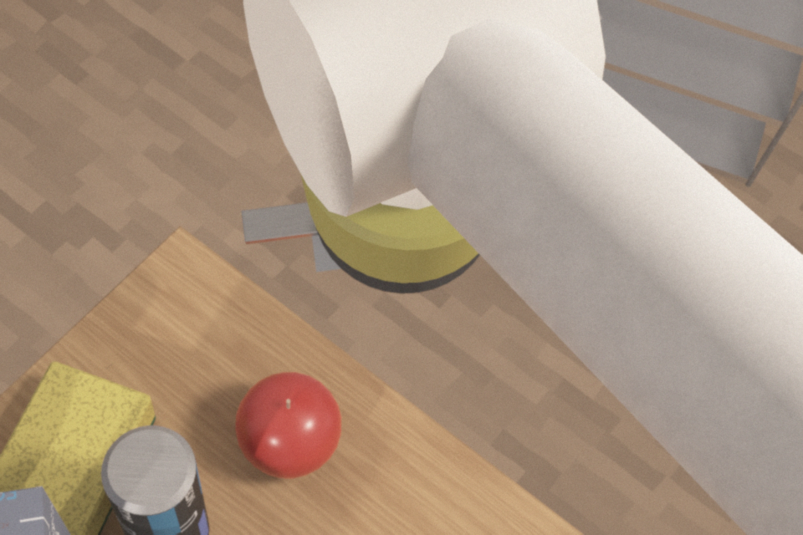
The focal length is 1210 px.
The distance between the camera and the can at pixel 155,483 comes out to 68.0 centimeters.
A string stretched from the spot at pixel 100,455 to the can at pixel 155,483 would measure 11.9 centimeters.
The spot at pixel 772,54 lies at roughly 184.7 centimeters from the camera.
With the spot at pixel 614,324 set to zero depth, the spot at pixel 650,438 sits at 148.2 centimeters.
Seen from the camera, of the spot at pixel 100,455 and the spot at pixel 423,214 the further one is the spot at pixel 100,455.
